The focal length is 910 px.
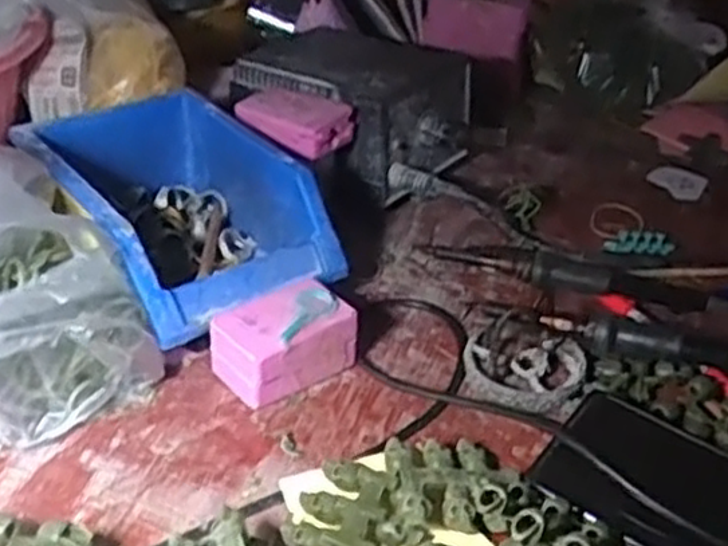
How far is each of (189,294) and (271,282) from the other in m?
0.049

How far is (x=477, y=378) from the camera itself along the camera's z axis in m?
0.498

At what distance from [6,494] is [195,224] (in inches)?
8.73

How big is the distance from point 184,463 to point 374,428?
97 mm

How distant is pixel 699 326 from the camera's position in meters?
0.569

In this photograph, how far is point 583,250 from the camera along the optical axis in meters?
0.624

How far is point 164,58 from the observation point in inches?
25.66

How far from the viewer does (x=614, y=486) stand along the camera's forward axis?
0.421 meters

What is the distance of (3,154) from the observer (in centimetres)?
50.8

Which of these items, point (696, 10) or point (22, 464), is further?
point (696, 10)

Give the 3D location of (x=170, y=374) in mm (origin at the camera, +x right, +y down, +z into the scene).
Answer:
(-105, 56, 510)

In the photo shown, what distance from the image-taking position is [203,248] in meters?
0.581

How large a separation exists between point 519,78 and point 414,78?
0.223 m

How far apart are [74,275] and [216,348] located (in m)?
0.082

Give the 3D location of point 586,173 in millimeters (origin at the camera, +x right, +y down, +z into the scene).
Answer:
(184, -82, 740)

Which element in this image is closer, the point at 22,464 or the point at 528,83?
the point at 22,464

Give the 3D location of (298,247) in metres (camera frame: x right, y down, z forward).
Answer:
(-0.038, -0.015, 0.544)

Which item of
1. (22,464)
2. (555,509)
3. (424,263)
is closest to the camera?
(555,509)

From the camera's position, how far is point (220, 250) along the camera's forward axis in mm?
593

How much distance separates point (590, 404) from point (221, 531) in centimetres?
20.6

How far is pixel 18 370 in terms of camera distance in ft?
1.469

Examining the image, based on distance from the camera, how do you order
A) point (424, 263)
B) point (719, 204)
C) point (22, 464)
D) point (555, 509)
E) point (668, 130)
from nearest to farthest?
point (555, 509) < point (22, 464) < point (424, 263) < point (719, 204) < point (668, 130)

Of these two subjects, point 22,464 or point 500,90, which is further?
point 500,90
